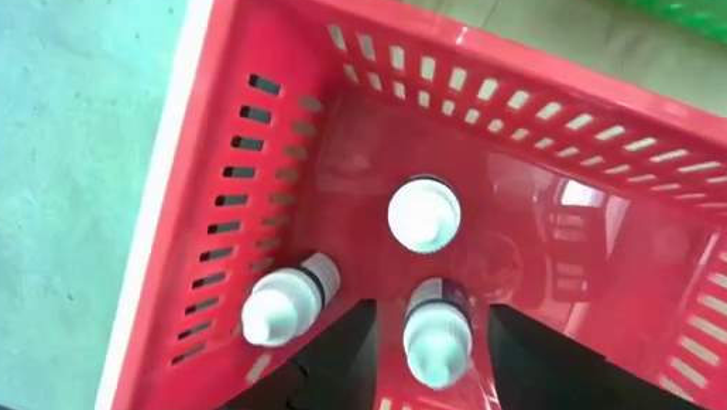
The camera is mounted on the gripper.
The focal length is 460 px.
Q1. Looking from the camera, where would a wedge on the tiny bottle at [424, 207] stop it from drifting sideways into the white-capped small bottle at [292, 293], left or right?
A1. left

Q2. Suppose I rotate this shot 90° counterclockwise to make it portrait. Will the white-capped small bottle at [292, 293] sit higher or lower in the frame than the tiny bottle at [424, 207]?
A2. lower

